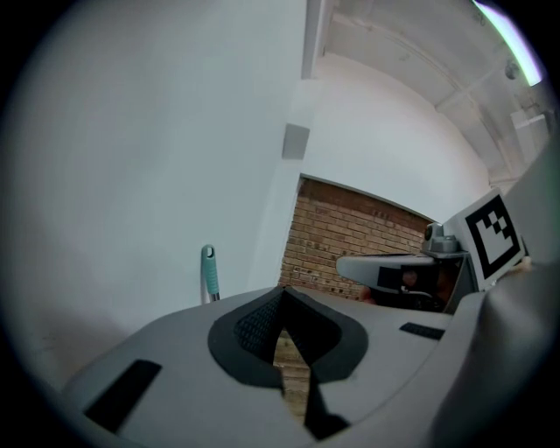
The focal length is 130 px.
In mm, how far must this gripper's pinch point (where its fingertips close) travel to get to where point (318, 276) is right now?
1072

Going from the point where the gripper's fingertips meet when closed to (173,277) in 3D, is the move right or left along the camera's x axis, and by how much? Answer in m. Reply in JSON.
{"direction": "left", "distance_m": 0.169}

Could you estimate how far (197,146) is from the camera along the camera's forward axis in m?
0.15

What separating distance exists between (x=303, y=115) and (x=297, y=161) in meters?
0.29

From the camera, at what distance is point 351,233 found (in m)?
1.02

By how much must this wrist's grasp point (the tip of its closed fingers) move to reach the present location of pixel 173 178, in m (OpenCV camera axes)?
(-0.137, -0.106, 0.019)

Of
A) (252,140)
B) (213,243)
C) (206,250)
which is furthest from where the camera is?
(252,140)

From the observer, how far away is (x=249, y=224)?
1.742ft

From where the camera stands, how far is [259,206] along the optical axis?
2.037 ft

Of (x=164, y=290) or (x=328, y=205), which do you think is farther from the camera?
(x=328, y=205)

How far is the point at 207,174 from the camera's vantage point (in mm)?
193

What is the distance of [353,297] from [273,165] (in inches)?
50.66

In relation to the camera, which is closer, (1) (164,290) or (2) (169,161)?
(2) (169,161)

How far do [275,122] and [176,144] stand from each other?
493mm

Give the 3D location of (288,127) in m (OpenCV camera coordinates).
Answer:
(0.042, -0.559, 0.674)

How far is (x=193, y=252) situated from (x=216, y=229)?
0.255 feet

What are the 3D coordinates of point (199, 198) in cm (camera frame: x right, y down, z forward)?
(-12.9, -3.9, 19.0)

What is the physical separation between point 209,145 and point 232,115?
0.09m

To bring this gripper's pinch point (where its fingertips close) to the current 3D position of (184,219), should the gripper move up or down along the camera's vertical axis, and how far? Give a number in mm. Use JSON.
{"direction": "up", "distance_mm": 59}

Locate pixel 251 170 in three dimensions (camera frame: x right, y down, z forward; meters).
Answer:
(-0.092, -0.163, 0.388)

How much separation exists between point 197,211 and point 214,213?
0.06m

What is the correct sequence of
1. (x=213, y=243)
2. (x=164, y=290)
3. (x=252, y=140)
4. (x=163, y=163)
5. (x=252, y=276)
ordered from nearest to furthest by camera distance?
1. (x=163, y=163)
2. (x=164, y=290)
3. (x=213, y=243)
4. (x=252, y=140)
5. (x=252, y=276)

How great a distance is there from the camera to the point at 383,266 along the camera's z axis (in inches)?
3.75

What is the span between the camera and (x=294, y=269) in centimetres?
106.1

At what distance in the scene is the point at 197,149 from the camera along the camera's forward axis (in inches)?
5.93

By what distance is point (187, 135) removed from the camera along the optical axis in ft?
0.41
